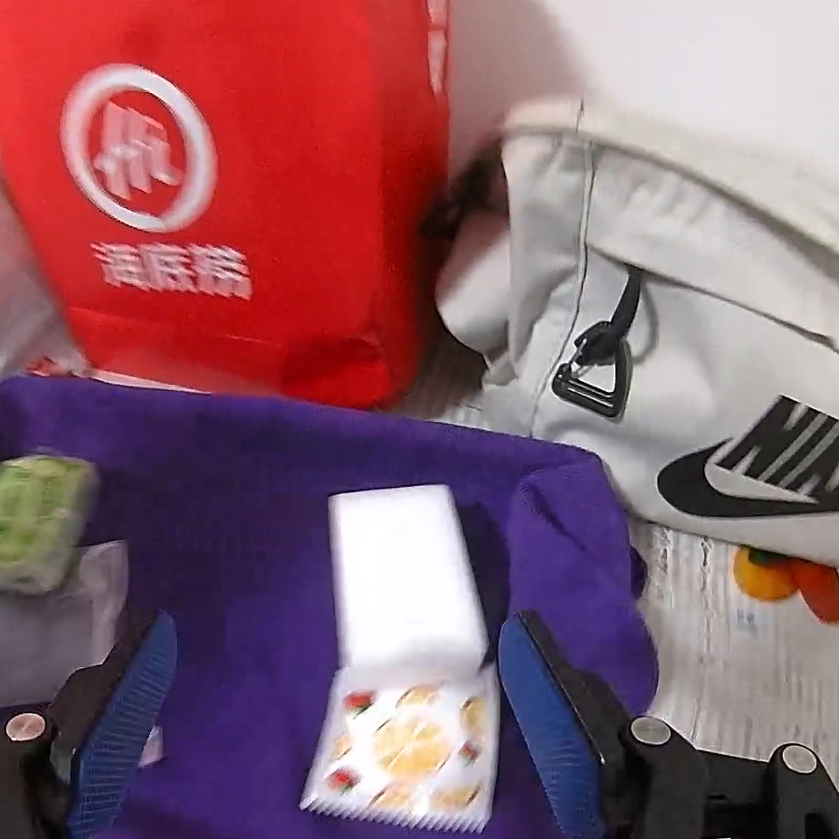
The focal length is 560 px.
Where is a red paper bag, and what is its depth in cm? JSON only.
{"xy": [217, 157], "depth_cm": 20.3}
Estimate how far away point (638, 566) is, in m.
0.23
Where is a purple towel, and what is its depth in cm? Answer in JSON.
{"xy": [256, 491], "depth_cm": 27.3}
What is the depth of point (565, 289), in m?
0.21
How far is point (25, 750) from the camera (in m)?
0.06
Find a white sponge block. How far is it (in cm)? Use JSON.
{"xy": [402, 579], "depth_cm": 20.3}
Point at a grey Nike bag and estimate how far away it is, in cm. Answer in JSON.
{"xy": [736, 370], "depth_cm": 17.7}
